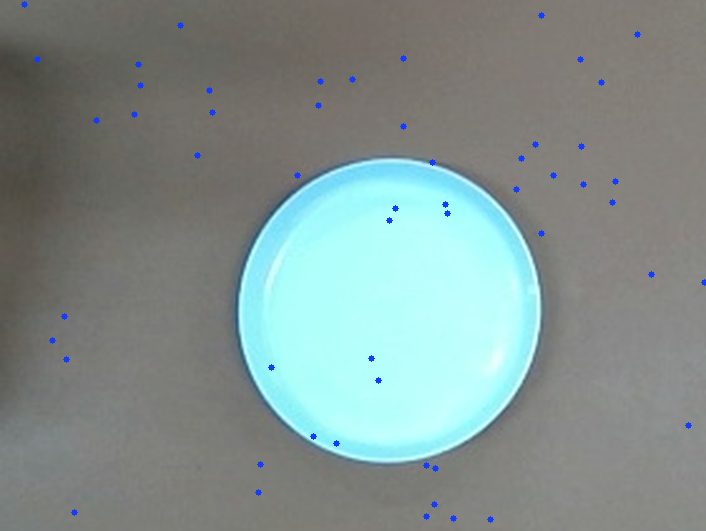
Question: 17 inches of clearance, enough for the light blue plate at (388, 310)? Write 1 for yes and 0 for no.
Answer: 1

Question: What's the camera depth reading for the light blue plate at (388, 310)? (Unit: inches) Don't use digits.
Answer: Twenty-four inches

